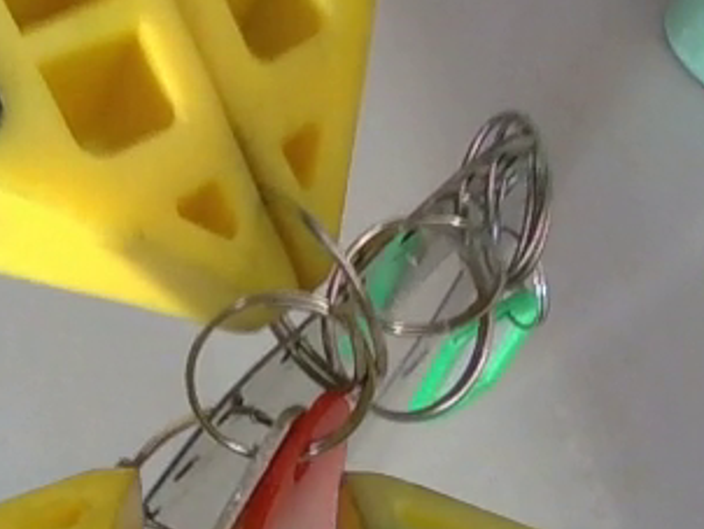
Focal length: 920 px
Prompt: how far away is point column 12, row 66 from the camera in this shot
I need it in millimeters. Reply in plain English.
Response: The camera is 74mm from point column 12, row 66.

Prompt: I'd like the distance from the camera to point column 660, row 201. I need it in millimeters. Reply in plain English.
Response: 348mm from the camera.

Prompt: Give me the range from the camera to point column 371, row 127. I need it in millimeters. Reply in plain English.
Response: Somewhere near 341mm.

